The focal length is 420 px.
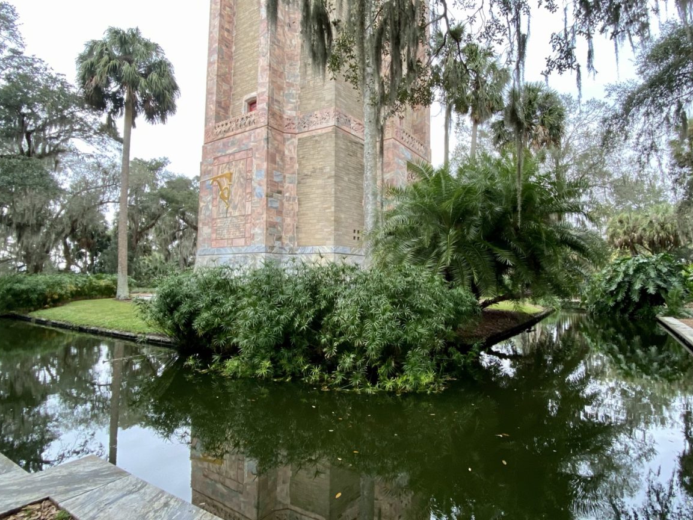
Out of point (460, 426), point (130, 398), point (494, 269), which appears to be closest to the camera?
point (460, 426)

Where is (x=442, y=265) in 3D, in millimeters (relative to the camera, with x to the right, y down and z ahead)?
(1569, 91, 6616)

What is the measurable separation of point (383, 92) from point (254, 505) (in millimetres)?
6887

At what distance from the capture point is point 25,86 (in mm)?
16320

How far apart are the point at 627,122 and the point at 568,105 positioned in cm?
1278

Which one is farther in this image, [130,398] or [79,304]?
[79,304]

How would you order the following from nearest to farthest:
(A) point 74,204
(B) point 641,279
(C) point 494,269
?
(C) point 494,269
(B) point 641,279
(A) point 74,204

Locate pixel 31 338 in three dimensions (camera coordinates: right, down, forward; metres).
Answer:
(-6.56, 1.65, 9.30)

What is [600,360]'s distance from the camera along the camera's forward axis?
245 inches

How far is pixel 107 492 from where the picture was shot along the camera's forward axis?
7.14ft

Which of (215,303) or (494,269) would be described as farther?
(494,269)

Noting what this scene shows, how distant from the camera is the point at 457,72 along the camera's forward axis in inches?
285

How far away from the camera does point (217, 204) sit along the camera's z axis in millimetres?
11839

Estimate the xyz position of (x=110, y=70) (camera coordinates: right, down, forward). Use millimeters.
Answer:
(-8157, -6622, 15217)

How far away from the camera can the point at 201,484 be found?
274 centimetres

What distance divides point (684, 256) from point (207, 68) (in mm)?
28193

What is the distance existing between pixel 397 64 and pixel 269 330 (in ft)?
15.1

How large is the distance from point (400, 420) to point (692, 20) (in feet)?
18.9

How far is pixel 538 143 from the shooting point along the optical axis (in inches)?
579

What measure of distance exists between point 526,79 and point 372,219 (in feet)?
10.7

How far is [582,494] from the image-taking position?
7.70 feet

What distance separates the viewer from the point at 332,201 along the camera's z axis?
10930 millimetres
